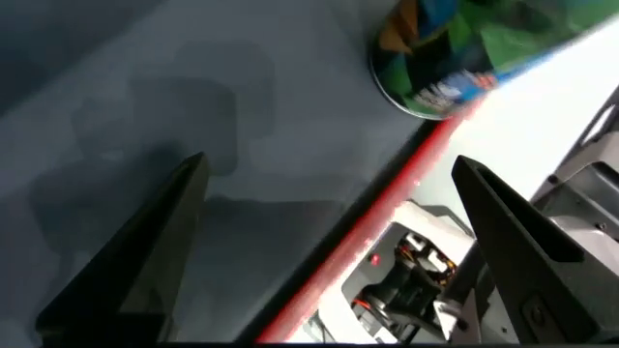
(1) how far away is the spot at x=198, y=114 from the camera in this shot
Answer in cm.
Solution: 16.0
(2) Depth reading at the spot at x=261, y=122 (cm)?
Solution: 16.5
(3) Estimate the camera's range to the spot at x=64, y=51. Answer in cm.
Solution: 15.2
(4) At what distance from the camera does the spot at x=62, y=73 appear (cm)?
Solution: 15.0
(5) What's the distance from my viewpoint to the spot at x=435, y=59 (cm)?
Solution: 15.3
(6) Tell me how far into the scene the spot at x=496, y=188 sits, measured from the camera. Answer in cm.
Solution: 10.9
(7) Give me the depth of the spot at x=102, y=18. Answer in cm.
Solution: 15.9
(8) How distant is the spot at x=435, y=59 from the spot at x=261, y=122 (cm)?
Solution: 9.1
